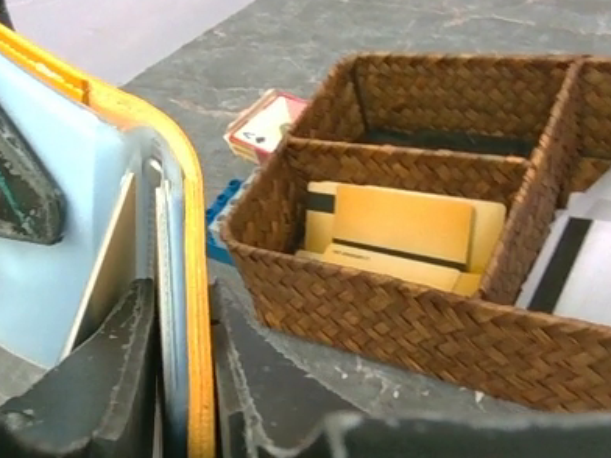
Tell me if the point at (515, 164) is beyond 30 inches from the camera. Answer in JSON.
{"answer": false}

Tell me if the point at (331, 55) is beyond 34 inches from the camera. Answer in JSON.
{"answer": false}

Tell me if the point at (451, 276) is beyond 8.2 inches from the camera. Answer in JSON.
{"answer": true}

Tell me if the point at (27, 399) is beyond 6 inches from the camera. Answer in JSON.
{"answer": false}

